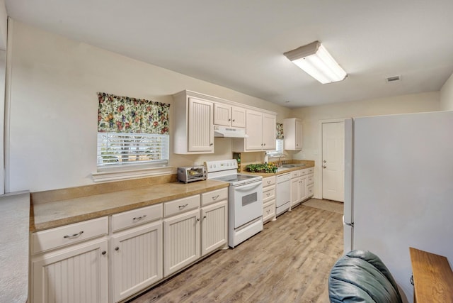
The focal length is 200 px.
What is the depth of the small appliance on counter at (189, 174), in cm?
273.4
